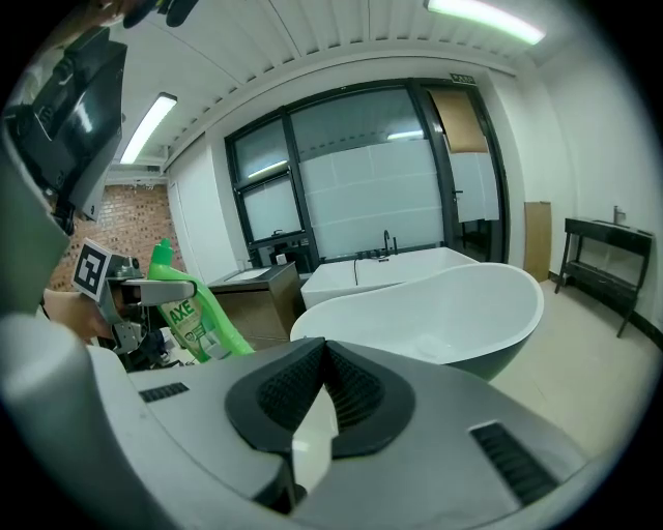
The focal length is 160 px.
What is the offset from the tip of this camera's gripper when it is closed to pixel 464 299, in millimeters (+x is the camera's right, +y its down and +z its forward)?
(838, 172, 662)

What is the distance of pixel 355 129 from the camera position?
140.3cm

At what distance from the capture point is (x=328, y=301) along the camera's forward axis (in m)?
1.017

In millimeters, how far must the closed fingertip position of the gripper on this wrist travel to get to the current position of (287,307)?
1181

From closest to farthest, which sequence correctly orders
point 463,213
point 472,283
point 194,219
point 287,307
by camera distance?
1. point 472,283
2. point 287,307
3. point 463,213
4. point 194,219

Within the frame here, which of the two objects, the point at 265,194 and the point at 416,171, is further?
the point at 265,194

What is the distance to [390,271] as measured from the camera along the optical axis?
1563 millimetres

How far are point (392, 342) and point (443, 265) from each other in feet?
3.178

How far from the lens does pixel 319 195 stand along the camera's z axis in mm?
1676

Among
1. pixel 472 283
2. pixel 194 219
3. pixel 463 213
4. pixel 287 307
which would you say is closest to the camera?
pixel 472 283

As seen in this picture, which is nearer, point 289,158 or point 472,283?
point 472,283

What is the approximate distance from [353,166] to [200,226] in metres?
2.118

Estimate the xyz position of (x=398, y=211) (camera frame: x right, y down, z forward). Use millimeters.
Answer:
(749, -557, 1565)

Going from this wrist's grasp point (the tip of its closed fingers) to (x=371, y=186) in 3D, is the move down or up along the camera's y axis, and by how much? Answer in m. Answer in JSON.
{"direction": "up", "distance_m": 0.870}

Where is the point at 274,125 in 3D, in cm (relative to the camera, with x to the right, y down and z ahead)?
(-69.2, -172.8, 152.5)

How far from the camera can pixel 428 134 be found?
3.992ft

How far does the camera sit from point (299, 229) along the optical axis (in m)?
1.821

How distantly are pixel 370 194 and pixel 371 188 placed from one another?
57 mm

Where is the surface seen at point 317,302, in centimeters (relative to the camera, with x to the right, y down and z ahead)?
(-8.8, 30.2, 115.9)

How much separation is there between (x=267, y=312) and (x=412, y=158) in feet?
6.622

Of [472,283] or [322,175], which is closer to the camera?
[472,283]

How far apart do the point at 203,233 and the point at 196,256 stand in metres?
0.457

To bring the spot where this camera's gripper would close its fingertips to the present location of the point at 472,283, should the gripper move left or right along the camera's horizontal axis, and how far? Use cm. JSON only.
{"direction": "right", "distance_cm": 86.4}

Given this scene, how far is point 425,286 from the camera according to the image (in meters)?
0.899

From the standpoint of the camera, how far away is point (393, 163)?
1.424 m

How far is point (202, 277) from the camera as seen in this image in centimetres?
204.8

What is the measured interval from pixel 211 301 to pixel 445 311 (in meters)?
1.194
